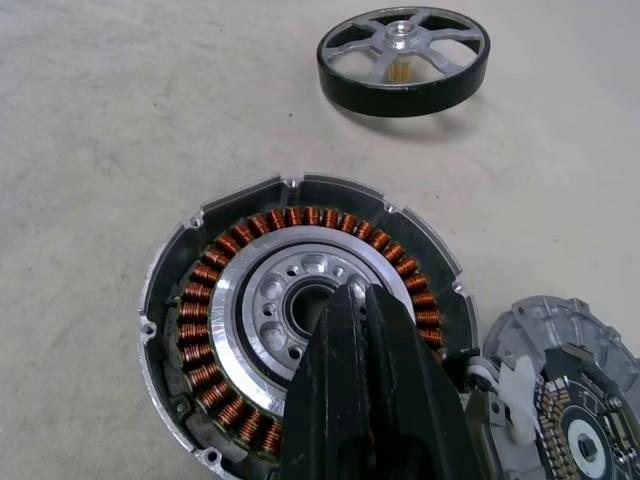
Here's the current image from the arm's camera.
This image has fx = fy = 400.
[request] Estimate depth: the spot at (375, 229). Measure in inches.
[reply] The depth is 5 inches.
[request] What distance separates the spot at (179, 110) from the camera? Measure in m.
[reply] Maybe 0.15 metres.
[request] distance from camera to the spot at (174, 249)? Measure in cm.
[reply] I'd estimate 10 centimetres.
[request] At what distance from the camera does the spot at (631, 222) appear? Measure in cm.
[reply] It's 15 centimetres away.
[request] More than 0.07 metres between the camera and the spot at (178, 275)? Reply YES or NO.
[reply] YES.
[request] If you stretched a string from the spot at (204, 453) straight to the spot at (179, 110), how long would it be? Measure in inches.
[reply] I get 5 inches.
